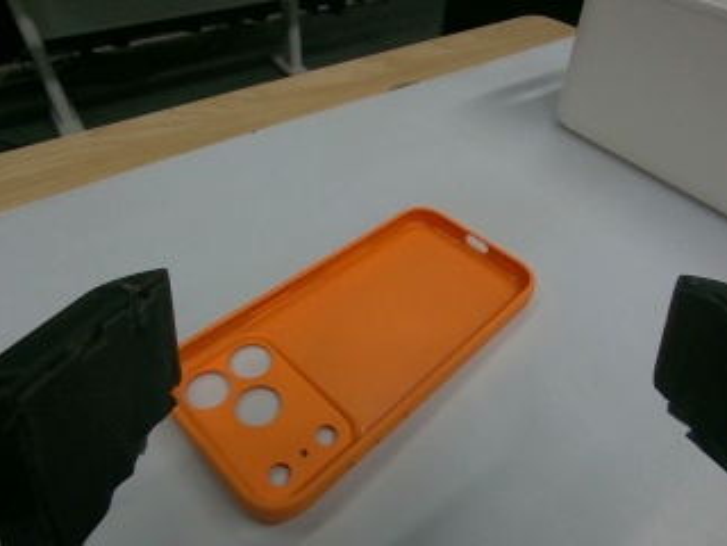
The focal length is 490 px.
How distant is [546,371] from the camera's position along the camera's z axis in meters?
0.195

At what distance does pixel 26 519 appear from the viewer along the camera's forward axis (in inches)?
2.39

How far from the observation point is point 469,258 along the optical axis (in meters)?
0.238

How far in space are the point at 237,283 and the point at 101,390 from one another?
155 mm

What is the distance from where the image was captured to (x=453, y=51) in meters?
0.457

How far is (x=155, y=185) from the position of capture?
0.272m

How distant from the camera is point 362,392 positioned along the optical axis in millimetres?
183

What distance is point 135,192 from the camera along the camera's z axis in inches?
10.53

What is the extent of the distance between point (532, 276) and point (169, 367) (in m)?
0.173

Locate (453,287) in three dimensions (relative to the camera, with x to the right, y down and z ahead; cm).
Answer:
(4.1, 0.7, 22.4)

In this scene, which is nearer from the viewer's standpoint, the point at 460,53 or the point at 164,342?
the point at 164,342

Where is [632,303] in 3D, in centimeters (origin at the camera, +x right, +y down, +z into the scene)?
(12.2, 1.4, 22.1)

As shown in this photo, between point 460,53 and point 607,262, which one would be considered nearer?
point 607,262

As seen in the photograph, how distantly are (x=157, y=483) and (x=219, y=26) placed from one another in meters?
2.120

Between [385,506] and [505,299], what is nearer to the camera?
[385,506]

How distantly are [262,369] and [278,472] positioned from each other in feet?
0.135

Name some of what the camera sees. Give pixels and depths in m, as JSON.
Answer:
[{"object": "case", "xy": [366, 351], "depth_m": 0.197}]

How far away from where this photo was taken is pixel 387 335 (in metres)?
0.204
